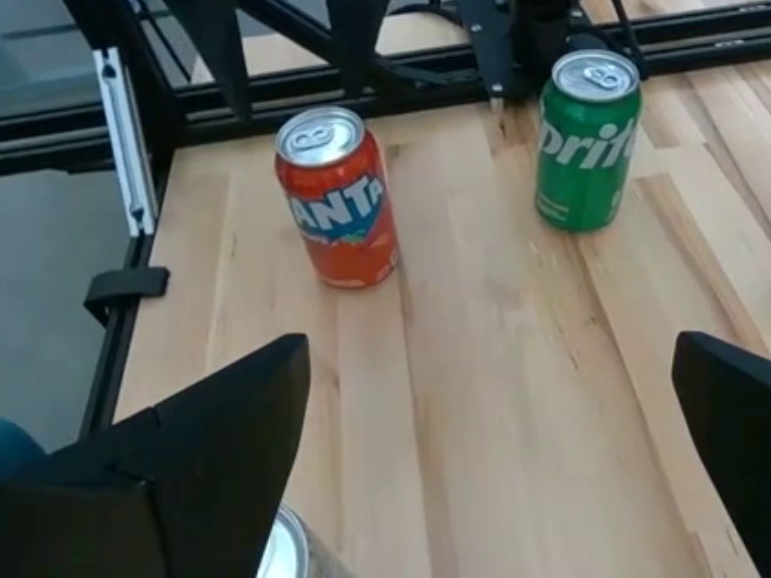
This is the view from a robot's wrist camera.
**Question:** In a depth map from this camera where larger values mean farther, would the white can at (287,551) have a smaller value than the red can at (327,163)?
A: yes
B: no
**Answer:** A

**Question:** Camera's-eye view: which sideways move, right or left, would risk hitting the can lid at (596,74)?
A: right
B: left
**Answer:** A

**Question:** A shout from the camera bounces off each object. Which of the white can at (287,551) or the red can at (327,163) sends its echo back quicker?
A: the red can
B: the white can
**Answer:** B

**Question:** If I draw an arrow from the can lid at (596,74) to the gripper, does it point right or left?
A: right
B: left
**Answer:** B

